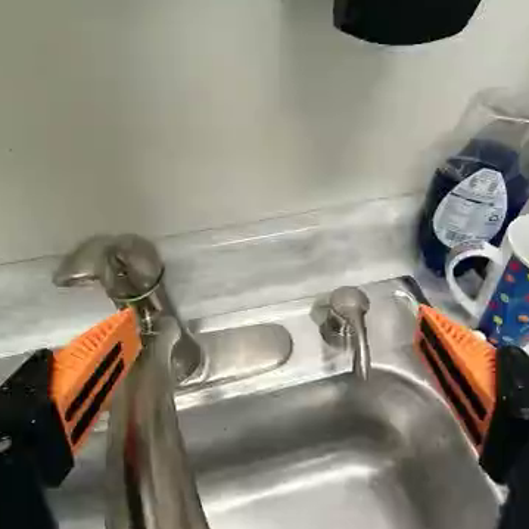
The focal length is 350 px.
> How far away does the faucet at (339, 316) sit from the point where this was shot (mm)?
370 mm, roughly.
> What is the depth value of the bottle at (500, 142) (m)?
Somewhere near 0.311 m.
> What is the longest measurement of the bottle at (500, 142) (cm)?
I'd put the bottle at (500, 142) at 20.7 cm.
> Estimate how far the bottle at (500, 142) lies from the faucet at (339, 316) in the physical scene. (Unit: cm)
roughly 22.1 cm
